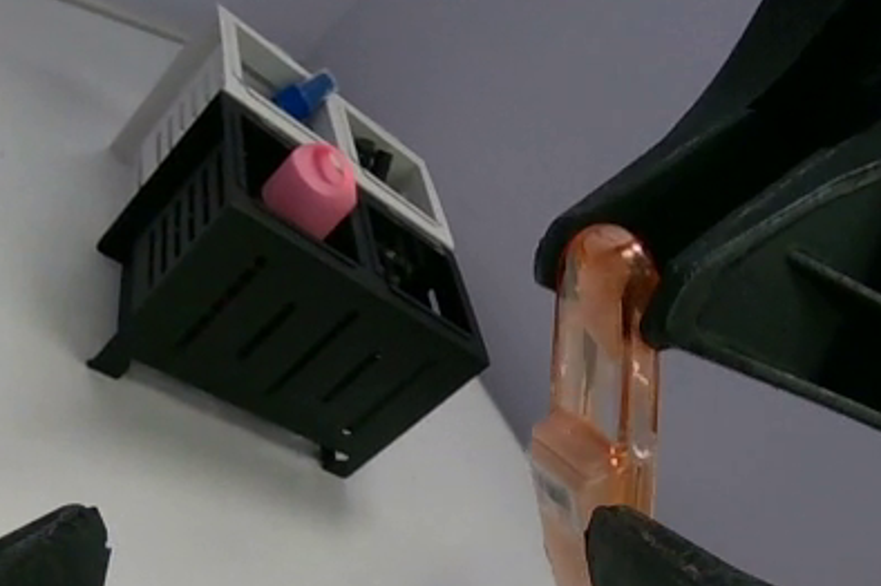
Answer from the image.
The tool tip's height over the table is 230 mm.
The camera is 315 mm above the table.
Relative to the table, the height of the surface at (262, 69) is 117 mm.
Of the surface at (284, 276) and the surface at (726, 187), the surface at (284, 276) is lower.
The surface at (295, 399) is 43 mm above the table.
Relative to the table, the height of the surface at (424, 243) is 126 mm.
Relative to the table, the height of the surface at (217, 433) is 0 mm.
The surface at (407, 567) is 0 mm above the table.
